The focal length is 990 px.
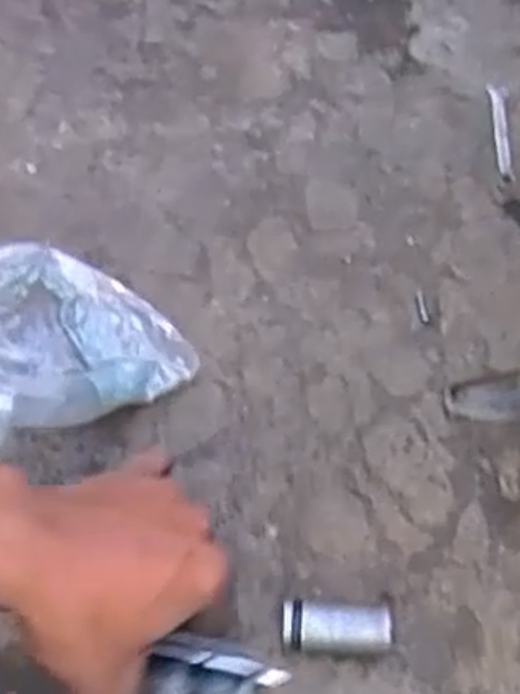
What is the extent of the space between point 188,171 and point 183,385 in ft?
0.626

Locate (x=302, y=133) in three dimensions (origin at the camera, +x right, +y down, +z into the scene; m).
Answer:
(0.033, -0.163, 0.762)

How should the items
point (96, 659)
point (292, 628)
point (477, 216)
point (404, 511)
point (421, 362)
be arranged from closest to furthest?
1. point (96, 659)
2. point (292, 628)
3. point (404, 511)
4. point (421, 362)
5. point (477, 216)

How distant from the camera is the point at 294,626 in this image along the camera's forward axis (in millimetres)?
516

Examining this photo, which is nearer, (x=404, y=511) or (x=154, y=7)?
(x=404, y=511)

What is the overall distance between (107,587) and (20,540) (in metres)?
0.042

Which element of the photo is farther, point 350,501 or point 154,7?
point 154,7

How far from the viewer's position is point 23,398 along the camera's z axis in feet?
1.963

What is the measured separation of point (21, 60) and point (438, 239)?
0.379m

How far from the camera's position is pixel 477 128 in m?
0.758

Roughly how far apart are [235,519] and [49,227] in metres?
0.267

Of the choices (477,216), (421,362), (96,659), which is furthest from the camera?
(477,216)

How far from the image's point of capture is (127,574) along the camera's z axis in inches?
15.82

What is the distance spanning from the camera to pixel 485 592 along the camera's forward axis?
55.0 cm

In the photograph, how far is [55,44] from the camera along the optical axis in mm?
835

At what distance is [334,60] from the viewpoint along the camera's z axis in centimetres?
81.1

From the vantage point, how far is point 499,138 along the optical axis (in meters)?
0.735

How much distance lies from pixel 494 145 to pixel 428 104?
3.16 inches

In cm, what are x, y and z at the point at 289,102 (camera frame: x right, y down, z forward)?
(2.4, -19.0, 77.9)

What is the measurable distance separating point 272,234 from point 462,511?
0.807 ft

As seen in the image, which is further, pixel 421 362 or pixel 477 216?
pixel 477 216

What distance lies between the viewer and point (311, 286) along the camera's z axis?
0.683 metres

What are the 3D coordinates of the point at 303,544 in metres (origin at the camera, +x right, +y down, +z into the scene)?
(0.026, 0.115, 0.572)
